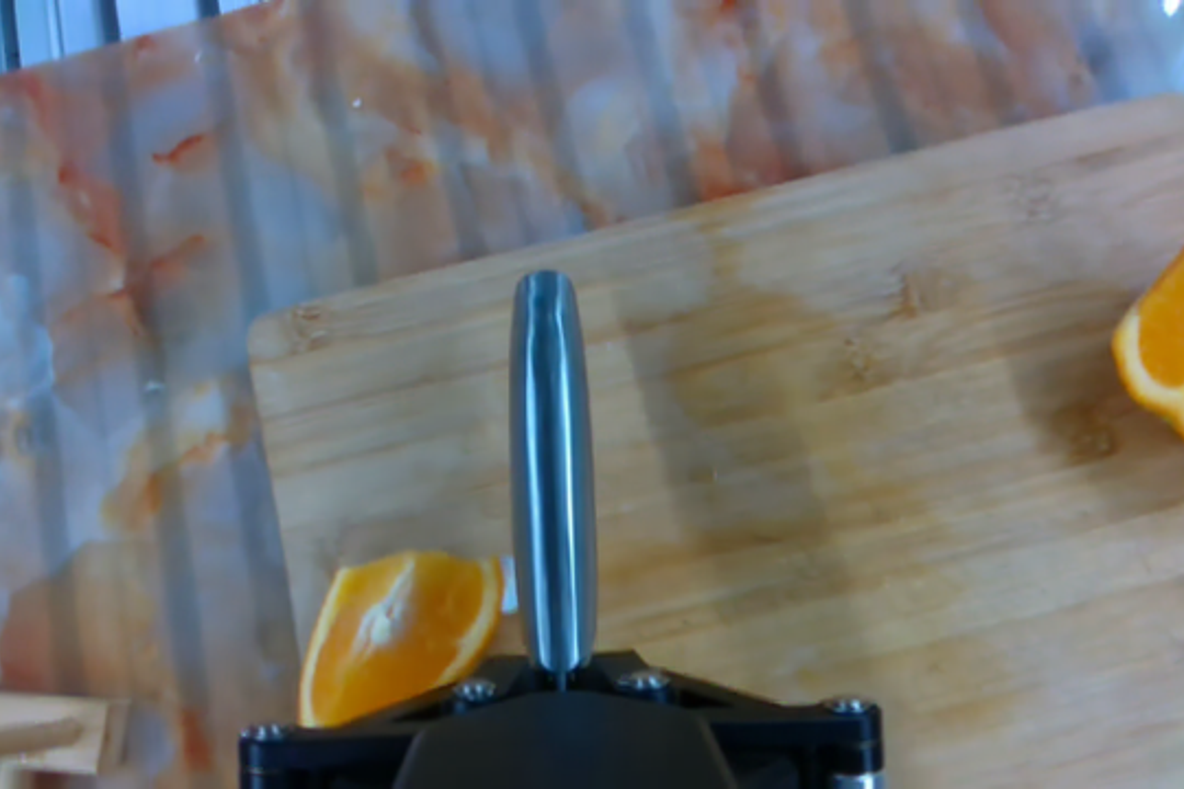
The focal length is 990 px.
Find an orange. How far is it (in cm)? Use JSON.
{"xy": [408, 621], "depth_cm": 28.1}
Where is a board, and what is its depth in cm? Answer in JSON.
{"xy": [915, 529], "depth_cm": 31.4}
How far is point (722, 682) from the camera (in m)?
0.306
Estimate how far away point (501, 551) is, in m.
0.318
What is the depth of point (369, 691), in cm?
27.9
